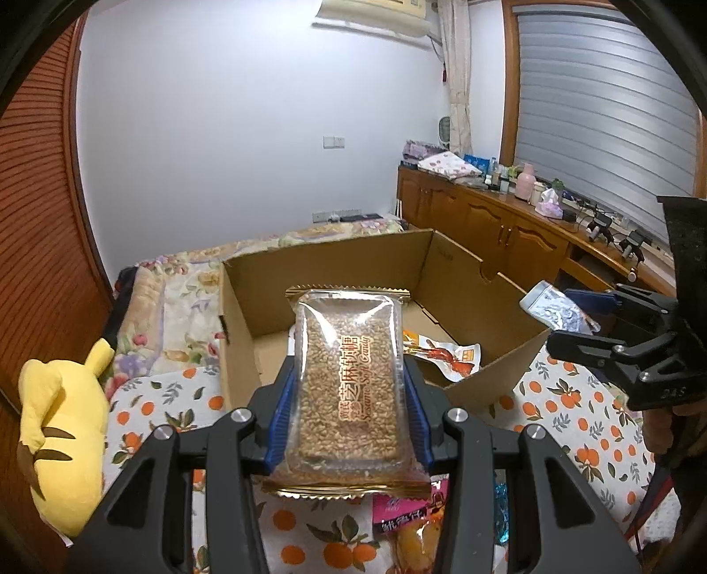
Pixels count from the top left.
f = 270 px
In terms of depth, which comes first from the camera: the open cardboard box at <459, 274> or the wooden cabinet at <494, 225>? The open cardboard box
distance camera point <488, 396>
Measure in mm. 239 mm
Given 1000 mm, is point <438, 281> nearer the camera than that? Yes
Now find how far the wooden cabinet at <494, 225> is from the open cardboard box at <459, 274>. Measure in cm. 131.8 cm
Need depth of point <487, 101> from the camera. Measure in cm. 148.5 cm
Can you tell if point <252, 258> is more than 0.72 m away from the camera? No
